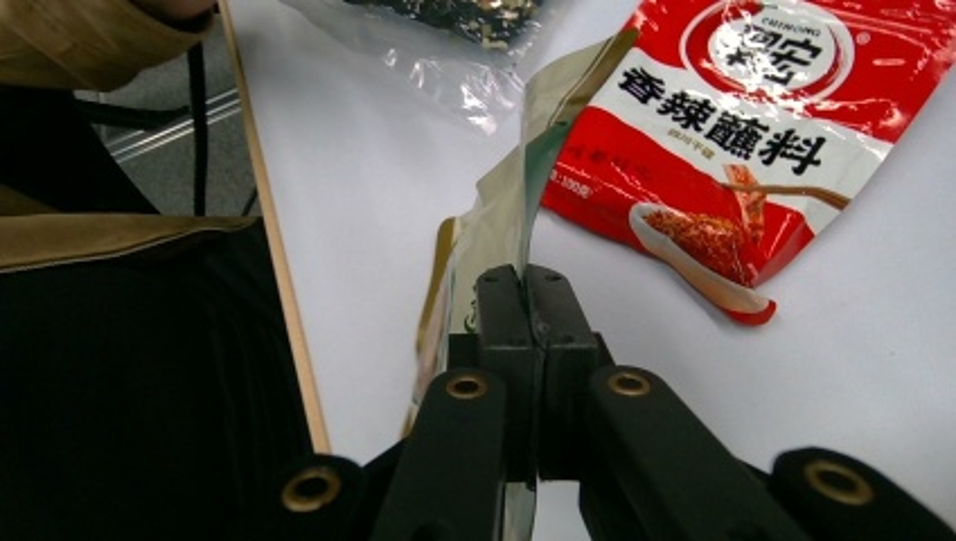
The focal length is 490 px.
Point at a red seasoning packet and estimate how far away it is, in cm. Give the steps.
Pixel: (738, 129)
Edge pixels: (638, 37), (868, 175)
Apparent size = sqrt((868 - 638)^2 + (175 - 37)^2) = 268 px
Actual size ≈ 14.3 cm
Depth = focal length * actual size / apparent size = 490 * 14.3 / 268 = 26.1 cm
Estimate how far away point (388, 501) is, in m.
0.05
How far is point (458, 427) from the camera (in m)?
0.06
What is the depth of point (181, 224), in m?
0.40
